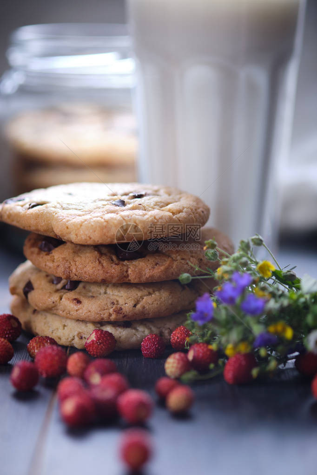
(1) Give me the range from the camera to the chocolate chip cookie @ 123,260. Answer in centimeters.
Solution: About 28.5cm
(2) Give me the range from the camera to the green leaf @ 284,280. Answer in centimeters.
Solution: About 27.3cm
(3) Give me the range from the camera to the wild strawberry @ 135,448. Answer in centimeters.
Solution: About 21.6cm
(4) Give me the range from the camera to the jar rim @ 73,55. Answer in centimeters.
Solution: About 42.6cm
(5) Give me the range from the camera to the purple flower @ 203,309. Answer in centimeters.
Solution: About 25.2cm
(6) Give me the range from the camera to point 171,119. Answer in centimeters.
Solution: About 38.2cm
